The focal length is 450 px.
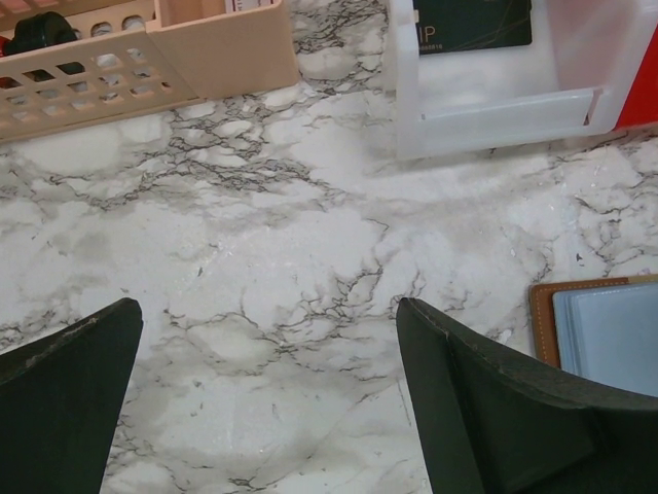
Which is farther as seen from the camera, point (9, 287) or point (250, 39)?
point (9, 287)

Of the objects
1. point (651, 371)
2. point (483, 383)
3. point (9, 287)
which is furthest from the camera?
point (9, 287)

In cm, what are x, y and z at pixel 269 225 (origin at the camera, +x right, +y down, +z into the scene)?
(-4.0, -1.4, 29.5)

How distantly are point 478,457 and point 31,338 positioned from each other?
1.041ft

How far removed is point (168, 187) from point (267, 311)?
109mm

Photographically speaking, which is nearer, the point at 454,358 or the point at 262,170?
the point at 454,358

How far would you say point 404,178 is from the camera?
11.58 inches

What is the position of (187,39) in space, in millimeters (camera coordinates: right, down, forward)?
(-74, -108, 226)

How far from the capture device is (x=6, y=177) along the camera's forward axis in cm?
30.5

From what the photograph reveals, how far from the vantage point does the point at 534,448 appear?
0.234ft

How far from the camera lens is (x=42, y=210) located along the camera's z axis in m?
0.302

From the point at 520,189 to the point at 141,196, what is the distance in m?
0.251

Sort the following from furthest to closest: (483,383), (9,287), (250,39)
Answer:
(9,287), (250,39), (483,383)

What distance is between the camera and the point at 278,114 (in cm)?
30.0

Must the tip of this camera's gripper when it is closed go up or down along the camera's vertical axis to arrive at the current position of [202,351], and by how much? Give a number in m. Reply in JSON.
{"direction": "down", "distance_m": 0.049}

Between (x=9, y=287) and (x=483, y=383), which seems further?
(x=9, y=287)

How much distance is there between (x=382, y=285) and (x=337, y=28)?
0.575 feet

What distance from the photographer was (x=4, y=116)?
275 mm

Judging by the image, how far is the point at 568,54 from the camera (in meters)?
0.277

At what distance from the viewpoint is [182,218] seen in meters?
0.298

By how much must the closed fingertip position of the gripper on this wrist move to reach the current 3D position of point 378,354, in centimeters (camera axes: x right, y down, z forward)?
(5.1, 4.8, 13.9)

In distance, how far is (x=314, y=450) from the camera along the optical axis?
0.934 ft

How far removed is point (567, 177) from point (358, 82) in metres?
0.145

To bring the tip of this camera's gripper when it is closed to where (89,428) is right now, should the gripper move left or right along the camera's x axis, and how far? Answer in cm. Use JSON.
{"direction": "left", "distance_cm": 3.9}

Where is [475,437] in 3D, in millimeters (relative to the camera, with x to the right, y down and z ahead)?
(30, 39, 92)

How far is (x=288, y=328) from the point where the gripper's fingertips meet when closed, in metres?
0.147

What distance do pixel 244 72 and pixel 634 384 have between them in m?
0.295
